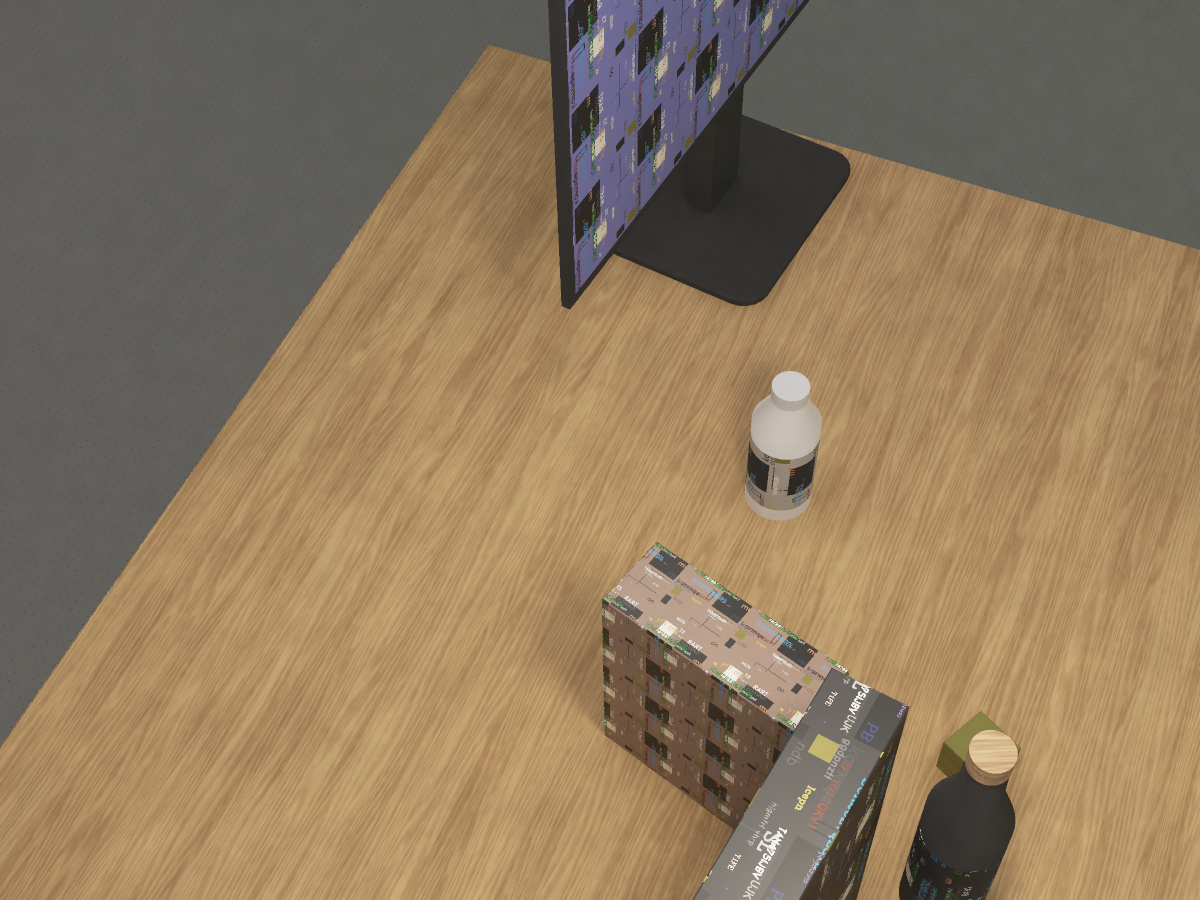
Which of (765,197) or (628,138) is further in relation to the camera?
(765,197)

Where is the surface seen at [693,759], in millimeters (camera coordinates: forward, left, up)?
(1286, -68, -224)

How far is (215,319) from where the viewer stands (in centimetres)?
283.8

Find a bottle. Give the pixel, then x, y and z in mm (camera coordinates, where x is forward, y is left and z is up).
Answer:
[964, 826], at (1150, -236, -244)

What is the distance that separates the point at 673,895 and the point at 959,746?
23.9 centimetres

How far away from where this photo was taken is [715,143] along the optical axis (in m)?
1.609

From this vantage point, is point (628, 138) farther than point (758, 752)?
Yes

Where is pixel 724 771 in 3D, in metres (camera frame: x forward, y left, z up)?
(1.263, -0.089, -0.229)

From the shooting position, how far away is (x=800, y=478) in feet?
4.731

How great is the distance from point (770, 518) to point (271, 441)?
436mm

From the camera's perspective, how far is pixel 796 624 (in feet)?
4.682

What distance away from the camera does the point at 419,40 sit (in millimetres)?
3224

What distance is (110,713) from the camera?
4.550 ft

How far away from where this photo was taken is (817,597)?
1442 millimetres

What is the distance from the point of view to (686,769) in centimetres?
130.7

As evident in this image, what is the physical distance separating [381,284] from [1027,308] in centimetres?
59.4

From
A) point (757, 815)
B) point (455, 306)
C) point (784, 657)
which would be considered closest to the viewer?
point (757, 815)

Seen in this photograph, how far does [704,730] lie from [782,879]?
0.262m
